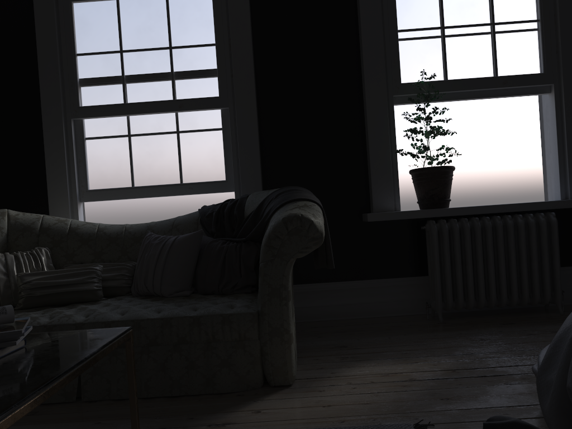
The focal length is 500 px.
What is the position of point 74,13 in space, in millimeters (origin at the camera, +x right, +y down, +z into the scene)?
(-1833, -1827, 4283)

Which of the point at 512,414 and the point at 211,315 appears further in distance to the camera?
the point at 211,315

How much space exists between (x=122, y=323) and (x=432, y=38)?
339cm

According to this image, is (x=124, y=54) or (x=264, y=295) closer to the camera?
(x=264, y=295)

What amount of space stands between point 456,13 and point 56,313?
388 cm

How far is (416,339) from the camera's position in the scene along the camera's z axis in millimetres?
3512

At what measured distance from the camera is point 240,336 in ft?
8.90

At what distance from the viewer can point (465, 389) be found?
2.49 meters

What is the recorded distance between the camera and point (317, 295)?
14.3 feet

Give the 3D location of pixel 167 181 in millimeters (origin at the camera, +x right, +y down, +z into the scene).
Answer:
(-1041, -378, 4345)

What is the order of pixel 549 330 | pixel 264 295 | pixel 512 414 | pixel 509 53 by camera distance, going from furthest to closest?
1. pixel 509 53
2. pixel 549 330
3. pixel 264 295
4. pixel 512 414

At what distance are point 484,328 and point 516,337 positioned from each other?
0.31 metres

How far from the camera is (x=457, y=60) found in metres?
4.24

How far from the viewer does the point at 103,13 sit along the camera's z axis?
14.0 feet

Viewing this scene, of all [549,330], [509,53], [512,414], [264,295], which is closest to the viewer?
[512,414]

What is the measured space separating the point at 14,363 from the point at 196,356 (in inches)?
54.4

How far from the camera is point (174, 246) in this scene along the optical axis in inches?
131

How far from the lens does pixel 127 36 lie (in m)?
4.28

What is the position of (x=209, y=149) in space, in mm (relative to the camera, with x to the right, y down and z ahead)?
(-668, -657, 4338)

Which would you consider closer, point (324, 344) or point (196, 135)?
point (324, 344)

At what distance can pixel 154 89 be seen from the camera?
428cm

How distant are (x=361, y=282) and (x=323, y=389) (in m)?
1.83

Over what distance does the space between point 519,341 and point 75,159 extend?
12.4 ft
